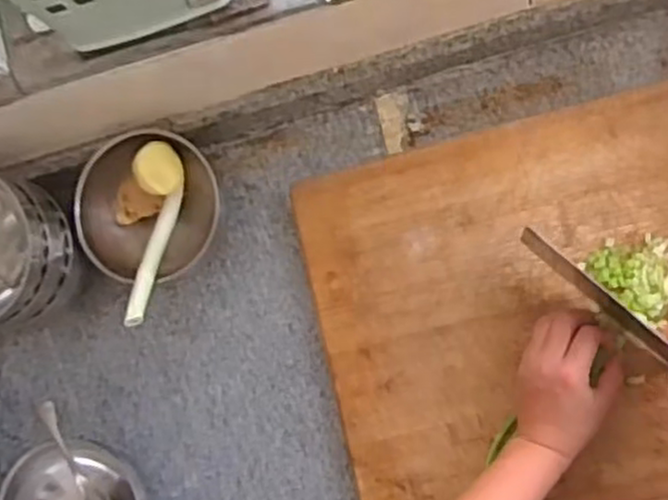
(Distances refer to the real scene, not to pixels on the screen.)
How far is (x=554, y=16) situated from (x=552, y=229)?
0.193 meters

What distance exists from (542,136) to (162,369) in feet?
1.485

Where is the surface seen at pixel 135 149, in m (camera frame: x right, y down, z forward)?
(-0.182, -0.089, 0.766)

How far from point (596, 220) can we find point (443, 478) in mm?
281

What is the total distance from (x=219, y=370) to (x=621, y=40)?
0.517 m

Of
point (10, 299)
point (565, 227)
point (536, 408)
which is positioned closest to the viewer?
point (536, 408)

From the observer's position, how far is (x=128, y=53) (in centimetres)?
65.6

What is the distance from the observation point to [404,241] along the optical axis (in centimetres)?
69.5

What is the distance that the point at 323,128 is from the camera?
0.765m

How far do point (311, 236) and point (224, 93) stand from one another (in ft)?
0.549

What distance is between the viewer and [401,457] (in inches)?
26.06

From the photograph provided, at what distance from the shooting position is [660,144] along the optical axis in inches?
25.07

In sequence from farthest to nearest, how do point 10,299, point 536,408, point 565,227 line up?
point 10,299 > point 565,227 > point 536,408

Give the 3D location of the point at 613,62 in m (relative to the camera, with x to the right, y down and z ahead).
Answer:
(0.272, -0.180, 0.685)

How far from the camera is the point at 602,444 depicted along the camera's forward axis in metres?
0.602

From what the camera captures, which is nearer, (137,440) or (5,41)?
(5,41)

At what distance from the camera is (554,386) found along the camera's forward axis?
56.5 cm

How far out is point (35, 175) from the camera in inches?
31.82

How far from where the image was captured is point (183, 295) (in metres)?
0.788

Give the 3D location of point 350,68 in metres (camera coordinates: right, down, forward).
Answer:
(0.023, -0.167, 0.722)

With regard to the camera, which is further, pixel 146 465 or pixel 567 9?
pixel 146 465

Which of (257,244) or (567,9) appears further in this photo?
(257,244)

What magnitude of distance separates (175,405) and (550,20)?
0.530 m
